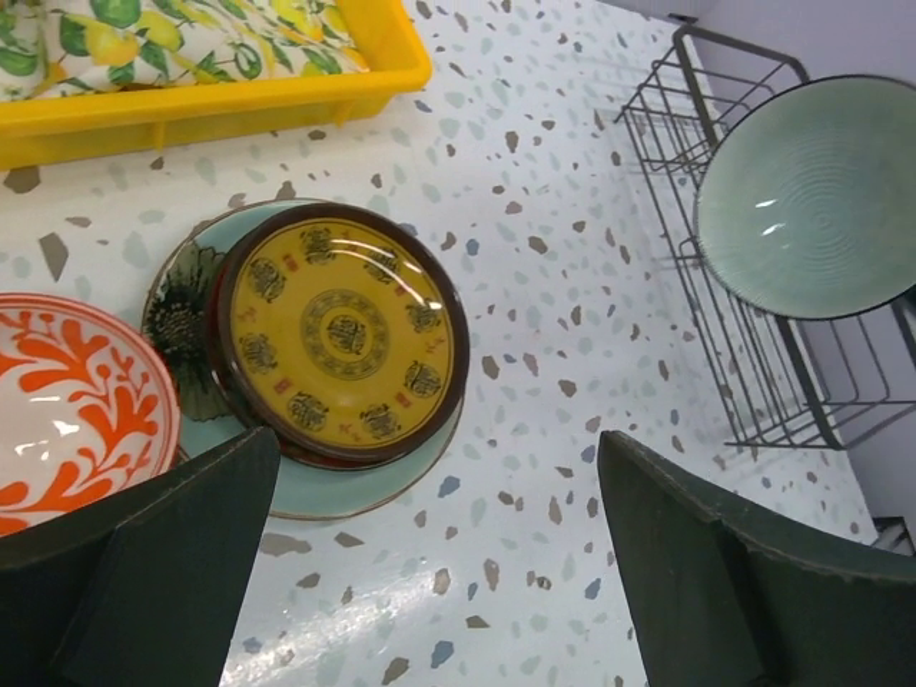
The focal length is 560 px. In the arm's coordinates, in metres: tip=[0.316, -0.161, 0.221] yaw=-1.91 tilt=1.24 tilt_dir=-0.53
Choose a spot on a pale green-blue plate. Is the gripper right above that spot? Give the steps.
Pale green-blue plate: pixel (324, 493)
Where the gripper would land: (264, 498)
Error right in the image ≈ 0.028 m
Error up in the image ≈ 0.002 m
Image right, in the arm's axes = (cos(yaw), sin(yaw)) = (cos(-1.91), sin(-1.91)) = (-0.333, -0.943)
Image up, in the arm's axes = (-sin(yaw), cos(yaw)) = (0.943, -0.333)
Move = error right × image right + error up × image up = 0.028 × (-0.333, -0.943) + 0.002 × (0.943, -0.333) = (-0.007, -0.027) m
Goal = tip + move = (0.316, -0.161) + (-0.007, -0.027) = (0.309, -0.188) m
Distance to move = √((-0.007)² + (-0.027)²) = 0.028 m
Lined up (within 0.02 m)? 0.028 ≥ 0.02, so no
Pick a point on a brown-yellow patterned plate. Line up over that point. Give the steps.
Brown-yellow patterned plate: pixel (344, 335)
Where the gripper would land: (264, 498)
Error right in the image ≈ 0.025 m
Error up in the image ≈ 0.089 m
Image right, in the arm's axes = (cos(yaw), sin(yaw)) = (cos(-1.91), sin(-1.91)) = (-0.333, -0.943)
Image up, in the arm's axes = (-sin(yaw), cos(yaw)) = (0.943, -0.333)
Move = error right × image right + error up × image up = 0.025 × (-0.333, -0.943) + 0.089 × (0.943, -0.333) = (0.076, -0.053) m
Goal = tip + move = (0.316, -0.161) + (0.076, -0.053) = (0.392, -0.214) m
Distance to move = √(0.076² + (-0.053)²) = 0.093 m
Already lined up (within 0.02 m)? 0.093 ≥ 0.02, so no
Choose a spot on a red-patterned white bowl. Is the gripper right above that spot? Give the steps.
Red-patterned white bowl: pixel (72, 410)
Where the gripper would land: (264, 498)
Error right in the image ≈ -0.098 m
Error up in the image ≈ 0.034 m
Image right, in the arm's axes = (cos(yaw), sin(yaw)) = (cos(-1.91), sin(-1.91)) = (-0.333, -0.943)
Image up, in the arm's axes = (-sin(yaw), cos(yaw)) = (0.943, -0.333)
Move = error right × image right + error up × image up = -0.098 × (-0.333, -0.943) + 0.034 × (0.943, -0.333) = (0.065, 0.081) m
Goal = tip + move = (0.316, -0.161) + (0.065, 0.081) = (0.381, -0.080) m
Distance to move = √(0.065² + 0.081²) = 0.104 m
Lined up (within 0.02 m)? 0.104 ≥ 0.02, so no
